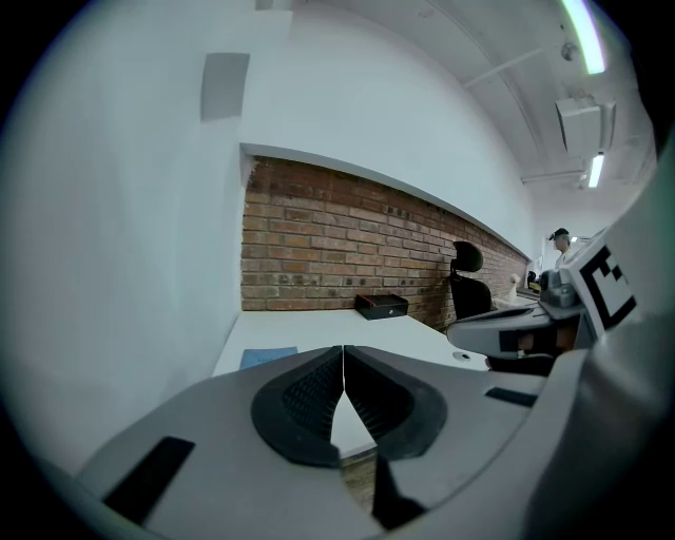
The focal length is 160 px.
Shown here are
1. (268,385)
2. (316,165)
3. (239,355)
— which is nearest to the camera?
(268,385)

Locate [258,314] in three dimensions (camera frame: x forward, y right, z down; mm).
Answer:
(625, -348, 203)

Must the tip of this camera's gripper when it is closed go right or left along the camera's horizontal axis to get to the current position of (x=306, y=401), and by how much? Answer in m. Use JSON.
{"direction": "left", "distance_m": 0.025}

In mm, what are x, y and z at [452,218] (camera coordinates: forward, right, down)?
(1092, 895, -387)

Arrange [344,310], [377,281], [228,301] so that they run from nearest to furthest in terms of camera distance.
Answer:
1. [228,301]
2. [344,310]
3. [377,281]

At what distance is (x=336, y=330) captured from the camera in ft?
1.913

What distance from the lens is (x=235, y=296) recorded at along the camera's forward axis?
22.64 inches

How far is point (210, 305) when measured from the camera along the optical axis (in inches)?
14.91

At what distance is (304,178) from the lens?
672 mm

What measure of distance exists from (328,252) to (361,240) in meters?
0.186

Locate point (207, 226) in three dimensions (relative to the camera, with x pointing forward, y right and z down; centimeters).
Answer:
(35.0, -35.8, -11.1)

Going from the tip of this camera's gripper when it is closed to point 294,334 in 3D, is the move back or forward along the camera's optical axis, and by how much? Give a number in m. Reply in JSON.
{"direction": "forward", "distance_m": 0.406}

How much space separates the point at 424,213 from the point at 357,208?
512 millimetres

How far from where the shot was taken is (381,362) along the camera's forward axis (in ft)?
0.258

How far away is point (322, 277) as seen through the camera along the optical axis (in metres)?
0.757

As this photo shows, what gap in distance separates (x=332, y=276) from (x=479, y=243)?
156.1 cm

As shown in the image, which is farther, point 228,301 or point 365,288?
point 365,288

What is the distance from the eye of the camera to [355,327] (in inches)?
24.54

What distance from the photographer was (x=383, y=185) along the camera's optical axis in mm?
825

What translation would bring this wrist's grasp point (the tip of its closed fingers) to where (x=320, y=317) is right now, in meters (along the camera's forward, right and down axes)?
(0.575, -0.098, 0.171)

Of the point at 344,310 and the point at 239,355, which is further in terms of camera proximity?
the point at 344,310

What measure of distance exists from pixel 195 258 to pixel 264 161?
535 millimetres

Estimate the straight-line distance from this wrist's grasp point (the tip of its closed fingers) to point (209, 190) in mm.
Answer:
494

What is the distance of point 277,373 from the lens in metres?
0.067

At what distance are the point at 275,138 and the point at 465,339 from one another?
0.731 meters

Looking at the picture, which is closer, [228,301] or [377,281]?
[228,301]

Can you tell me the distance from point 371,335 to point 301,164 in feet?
2.633
